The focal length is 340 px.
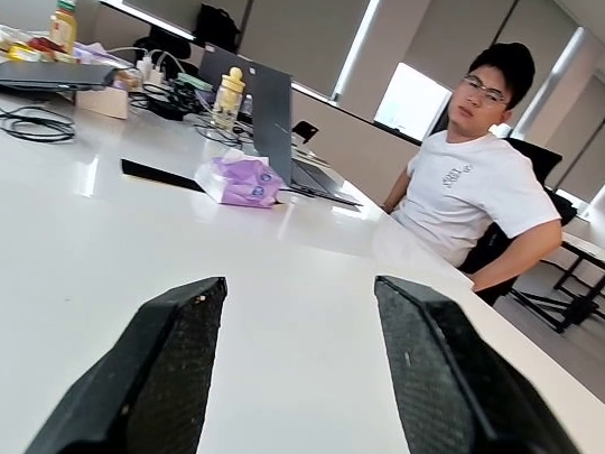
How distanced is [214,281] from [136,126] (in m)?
0.81

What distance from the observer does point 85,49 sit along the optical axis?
1.12 m

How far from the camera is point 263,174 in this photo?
2.004ft

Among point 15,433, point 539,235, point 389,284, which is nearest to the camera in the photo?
point 389,284

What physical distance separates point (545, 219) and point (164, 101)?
1.14 m

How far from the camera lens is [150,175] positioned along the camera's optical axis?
0.54 metres

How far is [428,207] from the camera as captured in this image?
1.19 metres

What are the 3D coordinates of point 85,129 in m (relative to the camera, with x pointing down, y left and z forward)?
(-0.173, 0.389, 0.622)

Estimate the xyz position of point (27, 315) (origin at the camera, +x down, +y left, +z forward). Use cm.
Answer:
(6.1, 19.1, 22.6)

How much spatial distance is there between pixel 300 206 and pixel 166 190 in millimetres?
298

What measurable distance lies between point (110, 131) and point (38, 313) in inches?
20.91

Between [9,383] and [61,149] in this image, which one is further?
[61,149]

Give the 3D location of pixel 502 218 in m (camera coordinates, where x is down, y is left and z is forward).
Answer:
(-0.022, -0.576, 1.012)

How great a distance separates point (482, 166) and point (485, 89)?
0.698 feet

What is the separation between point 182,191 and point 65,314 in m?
0.33

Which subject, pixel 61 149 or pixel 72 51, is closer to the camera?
pixel 61 149

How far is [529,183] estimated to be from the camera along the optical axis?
1.00 m

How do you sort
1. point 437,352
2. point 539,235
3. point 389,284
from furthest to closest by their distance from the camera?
point 539,235, point 389,284, point 437,352

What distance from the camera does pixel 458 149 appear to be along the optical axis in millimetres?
1126

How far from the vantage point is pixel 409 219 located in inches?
48.84

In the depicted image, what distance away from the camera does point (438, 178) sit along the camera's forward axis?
3.804 ft

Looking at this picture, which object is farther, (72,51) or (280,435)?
(72,51)

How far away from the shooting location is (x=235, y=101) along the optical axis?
3.832 feet
